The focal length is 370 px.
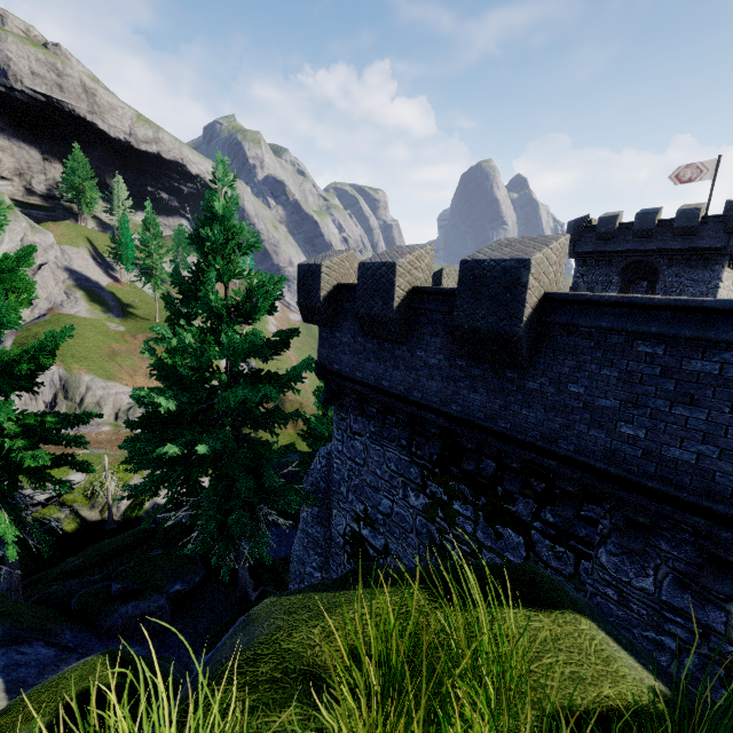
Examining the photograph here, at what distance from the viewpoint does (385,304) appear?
8.27 metres

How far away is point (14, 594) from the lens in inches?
420

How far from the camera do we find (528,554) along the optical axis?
23.8ft

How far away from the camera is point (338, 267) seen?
1052cm

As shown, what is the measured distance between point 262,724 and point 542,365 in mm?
5777

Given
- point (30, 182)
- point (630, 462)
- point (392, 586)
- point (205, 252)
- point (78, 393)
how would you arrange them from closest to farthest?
point (392, 586)
point (630, 462)
point (205, 252)
point (78, 393)
point (30, 182)

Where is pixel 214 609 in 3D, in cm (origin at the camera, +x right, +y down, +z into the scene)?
(-478, 766, 1154)

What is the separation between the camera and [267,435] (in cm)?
4472

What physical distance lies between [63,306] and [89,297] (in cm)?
428

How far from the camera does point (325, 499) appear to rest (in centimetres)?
1342

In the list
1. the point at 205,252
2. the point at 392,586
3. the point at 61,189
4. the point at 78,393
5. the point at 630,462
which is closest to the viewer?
the point at 392,586

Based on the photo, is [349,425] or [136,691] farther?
[349,425]

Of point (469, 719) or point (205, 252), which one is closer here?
point (469, 719)

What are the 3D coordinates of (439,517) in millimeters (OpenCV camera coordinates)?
(1784, 3695, 8992)

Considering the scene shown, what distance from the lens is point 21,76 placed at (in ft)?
176

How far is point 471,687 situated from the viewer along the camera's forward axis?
2236mm

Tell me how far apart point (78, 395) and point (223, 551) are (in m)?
37.1

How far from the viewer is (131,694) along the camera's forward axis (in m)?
5.32

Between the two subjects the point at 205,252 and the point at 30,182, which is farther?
the point at 30,182

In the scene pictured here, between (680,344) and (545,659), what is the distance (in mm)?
4214

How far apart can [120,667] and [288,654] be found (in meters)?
5.13

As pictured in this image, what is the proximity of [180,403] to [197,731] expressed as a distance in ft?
26.3

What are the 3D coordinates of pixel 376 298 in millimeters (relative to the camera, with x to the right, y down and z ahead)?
(225, -1578, 8484)
